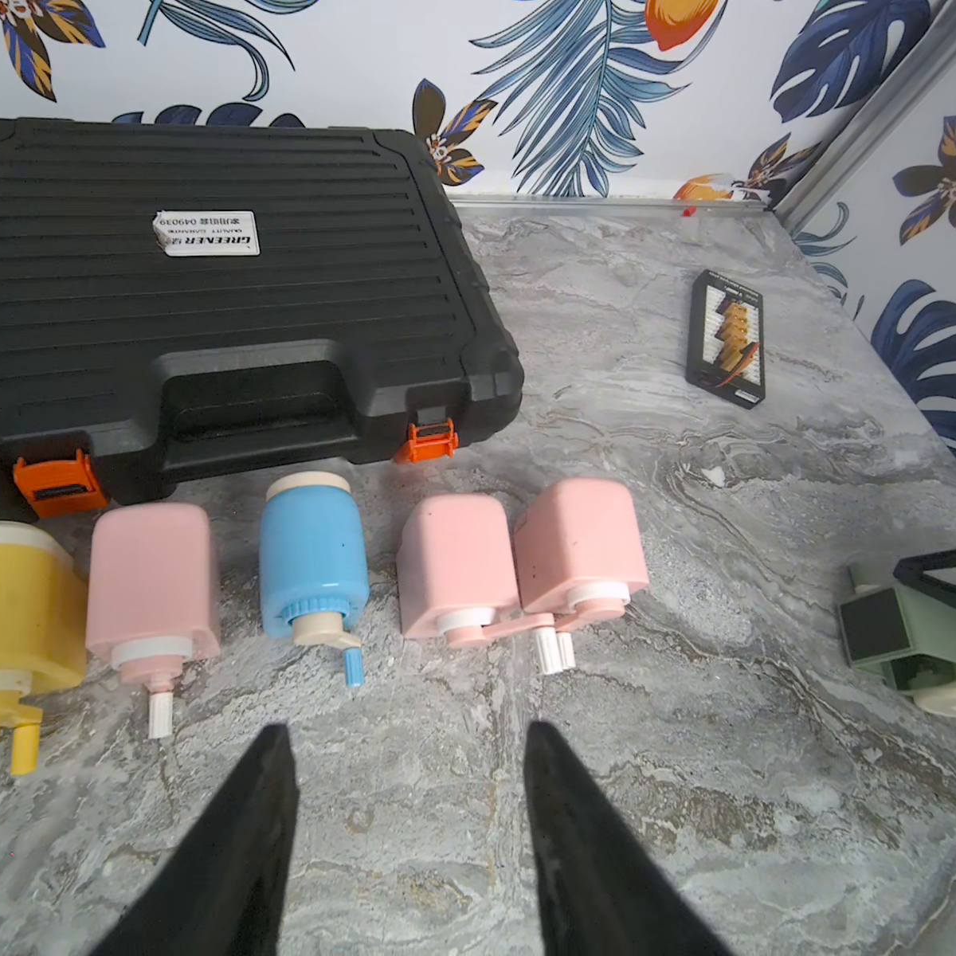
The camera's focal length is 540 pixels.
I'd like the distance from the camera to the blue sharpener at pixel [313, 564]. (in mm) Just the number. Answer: 266
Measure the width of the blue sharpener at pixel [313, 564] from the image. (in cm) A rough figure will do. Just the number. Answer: 5
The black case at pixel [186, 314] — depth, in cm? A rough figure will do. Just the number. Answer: 33
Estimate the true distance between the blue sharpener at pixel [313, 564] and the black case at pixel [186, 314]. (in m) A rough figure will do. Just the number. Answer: 0.17
